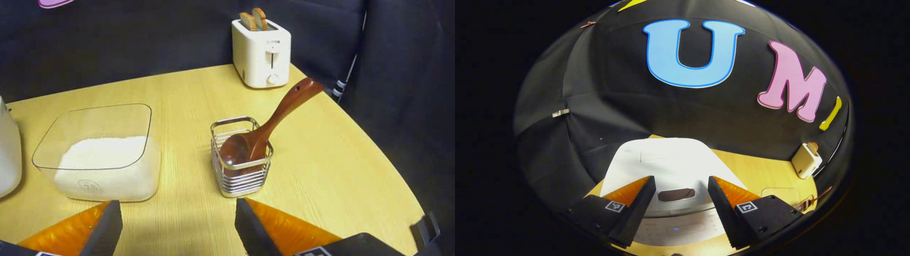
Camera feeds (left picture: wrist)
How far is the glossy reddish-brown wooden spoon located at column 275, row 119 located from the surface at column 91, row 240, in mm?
About 263mm.
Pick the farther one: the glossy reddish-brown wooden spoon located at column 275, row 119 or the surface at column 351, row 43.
The surface at column 351, row 43.
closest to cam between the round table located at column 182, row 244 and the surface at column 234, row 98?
The round table located at column 182, row 244.
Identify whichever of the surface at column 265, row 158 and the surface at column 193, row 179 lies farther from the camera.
The surface at column 193, row 179.
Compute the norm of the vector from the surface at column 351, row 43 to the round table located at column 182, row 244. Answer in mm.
About 843mm.
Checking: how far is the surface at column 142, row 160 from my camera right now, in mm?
About 300mm.
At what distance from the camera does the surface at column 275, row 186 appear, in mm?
About 392mm.
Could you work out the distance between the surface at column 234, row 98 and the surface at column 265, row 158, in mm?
About 314mm.
